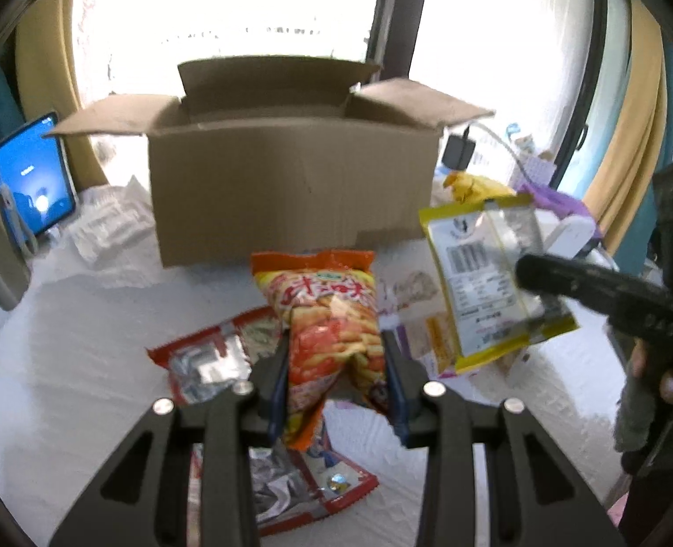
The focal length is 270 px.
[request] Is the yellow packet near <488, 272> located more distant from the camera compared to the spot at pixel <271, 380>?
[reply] Yes
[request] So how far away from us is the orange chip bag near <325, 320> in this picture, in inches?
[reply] 3.9 inches
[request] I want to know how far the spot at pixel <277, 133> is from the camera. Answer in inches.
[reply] 7.0 inches
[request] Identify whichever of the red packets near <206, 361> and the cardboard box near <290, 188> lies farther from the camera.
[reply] The cardboard box
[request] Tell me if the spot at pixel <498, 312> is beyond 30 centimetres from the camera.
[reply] No
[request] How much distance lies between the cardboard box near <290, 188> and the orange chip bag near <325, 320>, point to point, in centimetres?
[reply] 13.8 centimetres
